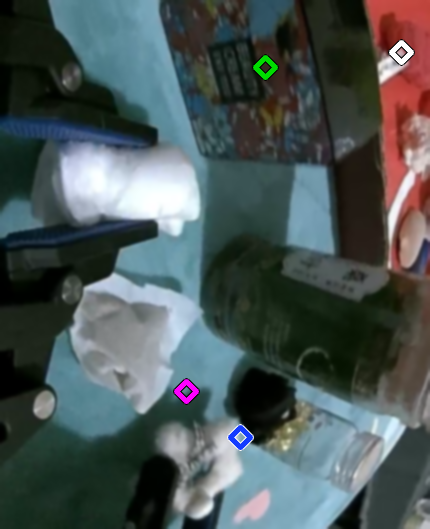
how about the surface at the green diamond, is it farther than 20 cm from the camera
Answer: no
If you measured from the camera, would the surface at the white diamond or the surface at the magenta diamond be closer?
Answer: the surface at the magenta diamond
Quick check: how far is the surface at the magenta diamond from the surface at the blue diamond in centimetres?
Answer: 7.2 cm
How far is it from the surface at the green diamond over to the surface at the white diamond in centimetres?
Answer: 18.4 cm
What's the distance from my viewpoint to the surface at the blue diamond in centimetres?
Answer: 23.2 cm
